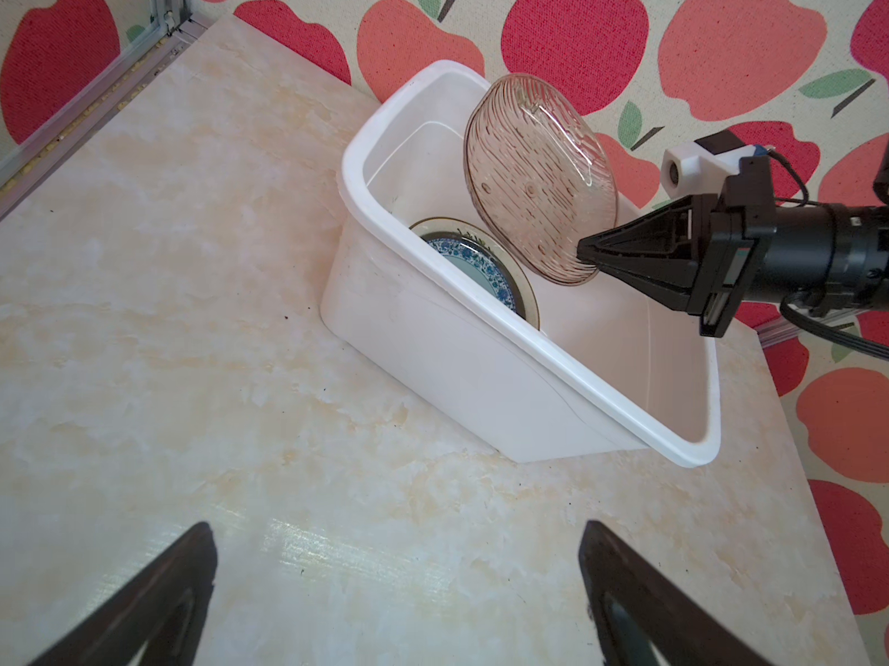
**The white plastic bin at x=630, y=352 within 70 cm of the fingers' ends?**
Yes

